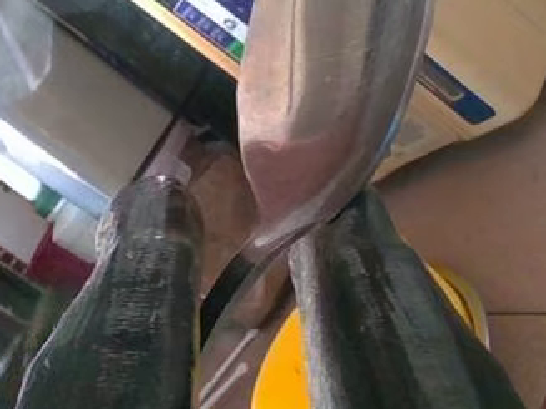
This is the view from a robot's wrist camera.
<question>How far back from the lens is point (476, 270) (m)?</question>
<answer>approx. 0.336 metres</answer>
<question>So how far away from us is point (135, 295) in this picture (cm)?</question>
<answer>approx. 6.7 centimetres</answer>
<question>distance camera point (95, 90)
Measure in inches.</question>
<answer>approx. 19.6 inches</answer>
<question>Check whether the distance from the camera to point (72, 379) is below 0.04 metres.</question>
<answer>nope</answer>
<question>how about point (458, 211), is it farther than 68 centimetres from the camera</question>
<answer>nope</answer>
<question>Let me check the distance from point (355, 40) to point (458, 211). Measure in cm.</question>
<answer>approx. 31.6 centimetres</answer>
